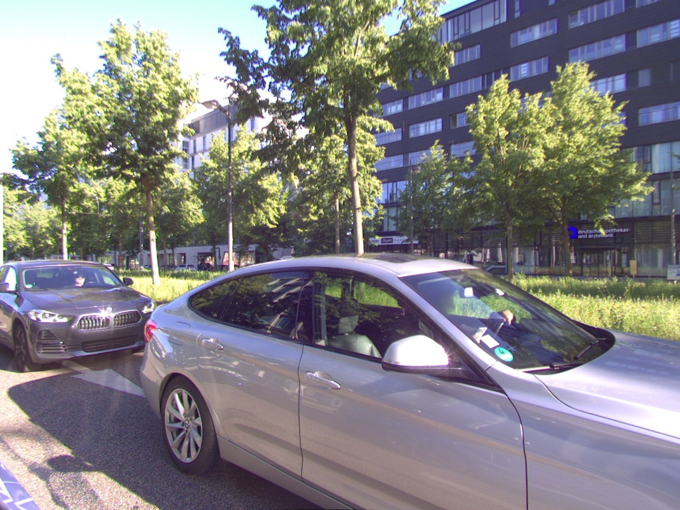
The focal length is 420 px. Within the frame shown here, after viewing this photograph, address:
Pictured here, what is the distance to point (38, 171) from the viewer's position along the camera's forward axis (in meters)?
21.5

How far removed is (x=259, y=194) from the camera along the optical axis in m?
29.8

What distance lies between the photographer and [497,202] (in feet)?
60.6

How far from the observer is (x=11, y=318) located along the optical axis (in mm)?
5820

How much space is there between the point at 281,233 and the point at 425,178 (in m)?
17.9

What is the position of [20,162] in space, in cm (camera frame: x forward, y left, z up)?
(2139, 1658, 466)

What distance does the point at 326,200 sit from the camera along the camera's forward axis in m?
28.9

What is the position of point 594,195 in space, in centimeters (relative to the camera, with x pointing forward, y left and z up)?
(2550, -1494, 343)

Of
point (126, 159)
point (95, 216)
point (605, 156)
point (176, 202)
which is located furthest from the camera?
point (95, 216)

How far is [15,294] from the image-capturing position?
20.2 ft

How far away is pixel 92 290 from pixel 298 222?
33810 mm

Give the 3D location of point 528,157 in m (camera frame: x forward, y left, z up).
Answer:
(18.12, -7.93, 3.99)

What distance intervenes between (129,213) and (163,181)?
32274mm

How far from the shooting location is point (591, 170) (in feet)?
89.2

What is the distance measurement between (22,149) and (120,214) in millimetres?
21456

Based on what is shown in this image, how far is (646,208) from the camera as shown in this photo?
36.5m

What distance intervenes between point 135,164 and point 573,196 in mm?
24351

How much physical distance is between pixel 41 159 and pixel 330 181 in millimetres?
15885

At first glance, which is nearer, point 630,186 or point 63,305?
point 63,305

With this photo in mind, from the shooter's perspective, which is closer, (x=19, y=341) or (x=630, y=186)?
(x=19, y=341)

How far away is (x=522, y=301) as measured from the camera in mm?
2874

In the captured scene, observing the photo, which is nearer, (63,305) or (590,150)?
(63,305)

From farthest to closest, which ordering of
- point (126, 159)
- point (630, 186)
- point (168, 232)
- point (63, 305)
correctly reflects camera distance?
point (168, 232)
point (630, 186)
point (126, 159)
point (63, 305)
